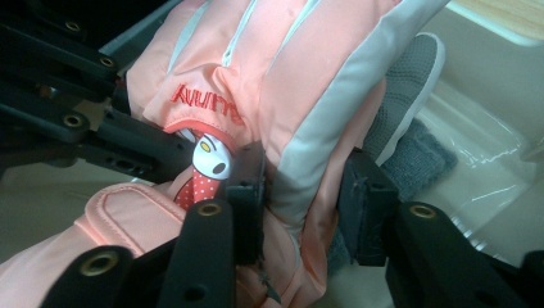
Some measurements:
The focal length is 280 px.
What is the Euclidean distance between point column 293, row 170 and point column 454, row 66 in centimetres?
15 cm
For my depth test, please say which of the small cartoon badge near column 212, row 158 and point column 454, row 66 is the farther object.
point column 454, row 66
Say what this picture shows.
A black robotic gripper has its jaws around a padded pink and white glove with a cartoon character on it, above a pale plastic container.
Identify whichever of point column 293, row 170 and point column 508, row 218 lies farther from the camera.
point column 508, row 218
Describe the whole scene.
A padded pink glove with white strips and a small cartoon character sits between the jaws of a black gripper. Behind it are a grey mesh-textured item with a pale edge and some fuzzy blue-grey material. They are in a glossy, pale plastic container, with a bit of a wood-coloured surface showing at the top right.
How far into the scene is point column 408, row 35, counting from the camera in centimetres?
8 cm
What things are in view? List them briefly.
Pink glove, grey cloth item, pale plastic container, black gripper
